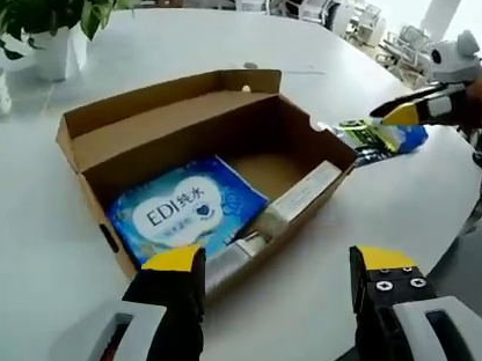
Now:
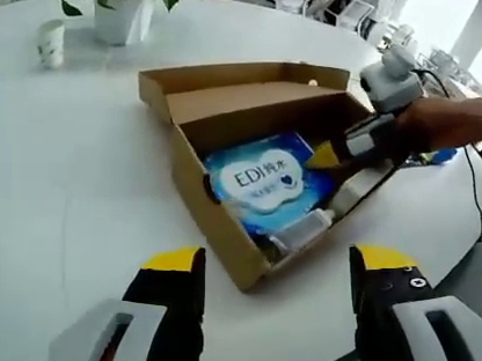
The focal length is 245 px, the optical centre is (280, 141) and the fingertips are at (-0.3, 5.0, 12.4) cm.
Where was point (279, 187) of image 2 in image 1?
[194, 220]
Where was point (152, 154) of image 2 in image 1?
[79, 197]
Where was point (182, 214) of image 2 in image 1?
[106, 257]
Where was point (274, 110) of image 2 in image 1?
[192, 132]
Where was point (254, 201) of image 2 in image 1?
[167, 240]
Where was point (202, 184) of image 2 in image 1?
[103, 233]
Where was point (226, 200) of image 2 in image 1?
[138, 243]
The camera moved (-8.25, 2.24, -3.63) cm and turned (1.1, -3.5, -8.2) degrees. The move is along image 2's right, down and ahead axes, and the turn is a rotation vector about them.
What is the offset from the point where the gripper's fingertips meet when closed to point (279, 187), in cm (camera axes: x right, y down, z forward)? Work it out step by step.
Match in image 1: (194, 220)
Lens distortion: significant, but it mostly cancels in the depth
With the camera's turn undone = (194, 220) rotated by (-1.1, 3.5, 8.2) degrees = (200, 212)
Disparity in x = 200 − 279 = -79 px
Pixels from centre = 200 − 280 = -80 px
Depth = (focal length × move right − pixels from centre × move ahead) ÷ disparity = (245 × (-8.25) − (-80) × (-3.63)) ÷ (-79) = (-2021.25 − 290.4) ÷ (-79) = -2311.65 ÷ (-79) = 29.3 cm
Right of the camera = (x − centre x) × depth ÷ focal length = (279 − 280) × 29.3 ÷ 245 = -0.1 cm
Down from the camera = (y − centre y) × depth ÷ focal length = (187 − 141) × 29.3 ÷ 245 = 5.5 cm
Offset = (right, down, depth) − fingertips = (-0.1, 5.5, 29.3) − (-0.3, 5.0, 12.4) = (0.2, 0.5, 16.9) cm
Between the fingers? no
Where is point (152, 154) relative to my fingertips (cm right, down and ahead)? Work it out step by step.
Match in image 1: (79, 197)
Lens distortion: too large to triangulate
Depth ≈ 28.3 cm
Right of the camera ≈ -16.4 cm
Down from the camera ≈ 1.7 cm
Offset = (right, down, depth) − fingertips = (-16.4, 1.7, 28.3) − (-0.3, 5.0, 12.4) = (-16.1, -3.3, 15.9) cm
Between the fingers? no
